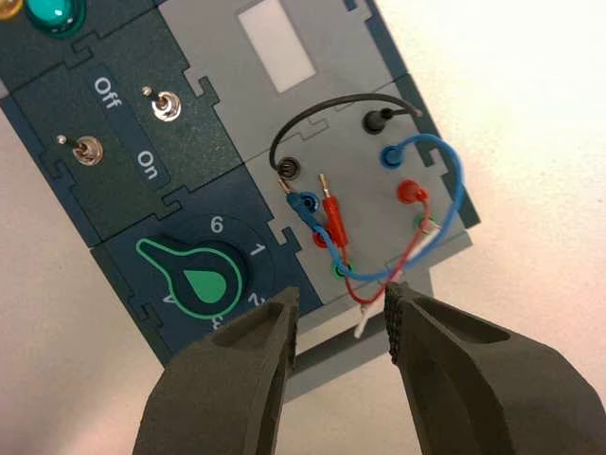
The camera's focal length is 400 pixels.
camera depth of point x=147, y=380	353mm.
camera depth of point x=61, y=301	345mm.
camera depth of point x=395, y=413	350mm.
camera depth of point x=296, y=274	246mm.
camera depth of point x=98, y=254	248mm.
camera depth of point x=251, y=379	74mm.
